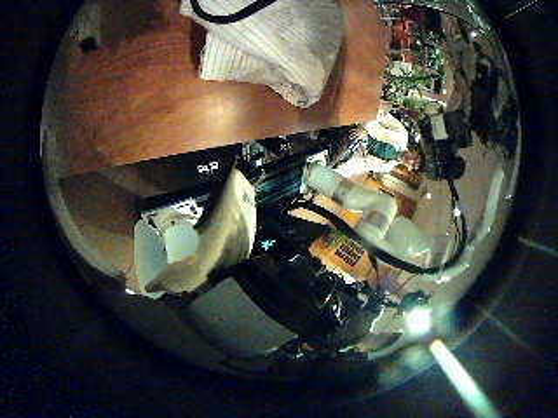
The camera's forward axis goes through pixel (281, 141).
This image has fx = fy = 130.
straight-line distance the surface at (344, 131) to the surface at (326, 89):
802 mm
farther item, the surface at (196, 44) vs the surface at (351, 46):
The surface at (351, 46)
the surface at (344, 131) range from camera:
998 mm
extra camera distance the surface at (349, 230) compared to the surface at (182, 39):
142 mm
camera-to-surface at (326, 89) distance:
302 mm
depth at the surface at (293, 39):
133 mm
